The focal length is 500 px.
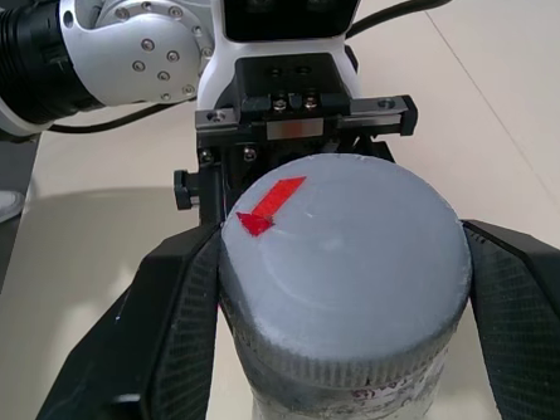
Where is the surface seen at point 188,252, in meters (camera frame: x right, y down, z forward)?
(-0.015, 0.007, 0.083)

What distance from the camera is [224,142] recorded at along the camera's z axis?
0.537 feet

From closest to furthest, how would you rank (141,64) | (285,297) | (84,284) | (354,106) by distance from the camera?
(285,297)
(354,106)
(141,64)
(84,284)

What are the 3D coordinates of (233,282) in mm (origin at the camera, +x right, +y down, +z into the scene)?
(-9, 13, 93)

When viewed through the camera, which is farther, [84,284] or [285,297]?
[84,284]

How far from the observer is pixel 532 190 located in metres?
0.384

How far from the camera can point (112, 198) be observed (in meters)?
0.371

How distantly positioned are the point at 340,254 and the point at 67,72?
193 millimetres

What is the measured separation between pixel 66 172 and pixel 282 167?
318mm

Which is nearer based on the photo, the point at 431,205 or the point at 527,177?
the point at 431,205

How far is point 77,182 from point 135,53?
180mm

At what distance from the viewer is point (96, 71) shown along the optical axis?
23.1 cm

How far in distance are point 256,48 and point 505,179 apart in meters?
0.289

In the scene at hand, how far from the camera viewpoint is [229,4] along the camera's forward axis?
5.72 inches

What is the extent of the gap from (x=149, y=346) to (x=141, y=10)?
0.619 ft

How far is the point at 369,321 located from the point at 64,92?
21.2 cm

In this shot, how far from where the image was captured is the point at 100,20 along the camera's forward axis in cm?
22.1

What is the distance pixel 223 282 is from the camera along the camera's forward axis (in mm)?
96

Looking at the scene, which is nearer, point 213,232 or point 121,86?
point 213,232

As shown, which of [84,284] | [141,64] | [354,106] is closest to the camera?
[354,106]

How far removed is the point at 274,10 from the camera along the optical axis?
0.498 ft

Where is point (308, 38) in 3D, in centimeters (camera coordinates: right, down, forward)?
(1.0, -6.0, 17.0)

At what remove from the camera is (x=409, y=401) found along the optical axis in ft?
0.325
